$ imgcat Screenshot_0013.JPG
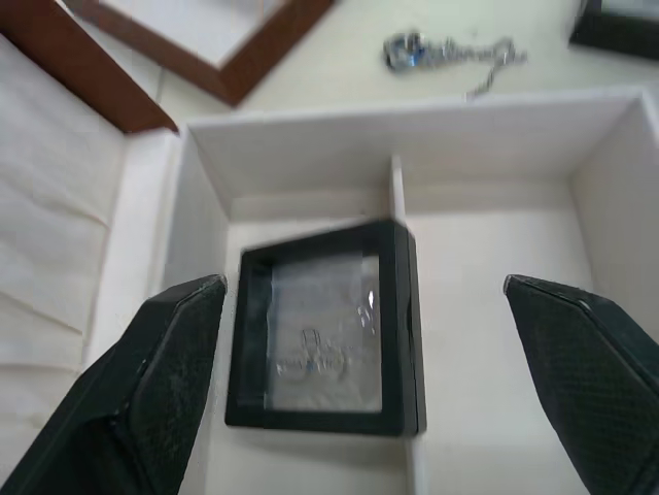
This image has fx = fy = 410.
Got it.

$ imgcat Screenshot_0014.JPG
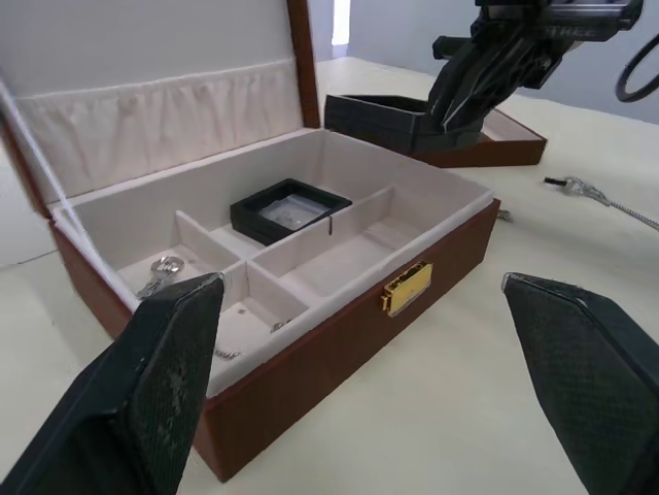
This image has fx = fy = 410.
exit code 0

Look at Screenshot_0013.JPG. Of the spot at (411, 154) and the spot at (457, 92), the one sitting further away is the spot at (457, 92).
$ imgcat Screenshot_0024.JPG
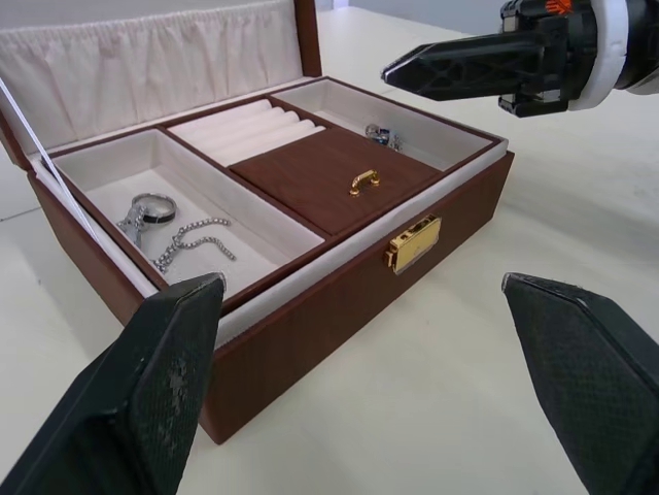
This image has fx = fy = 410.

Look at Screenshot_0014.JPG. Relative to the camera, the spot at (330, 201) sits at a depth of 32 centimeters.
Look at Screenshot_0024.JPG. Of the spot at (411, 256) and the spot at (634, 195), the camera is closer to the spot at (411, 256).
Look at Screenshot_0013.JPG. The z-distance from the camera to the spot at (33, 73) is 12 centimeters.
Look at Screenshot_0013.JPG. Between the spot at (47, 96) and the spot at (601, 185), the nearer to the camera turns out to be the spot at (47, 96).
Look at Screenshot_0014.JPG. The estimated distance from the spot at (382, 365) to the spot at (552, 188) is 29 centimeters.
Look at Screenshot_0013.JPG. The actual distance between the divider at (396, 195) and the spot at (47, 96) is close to 12 centimeters.
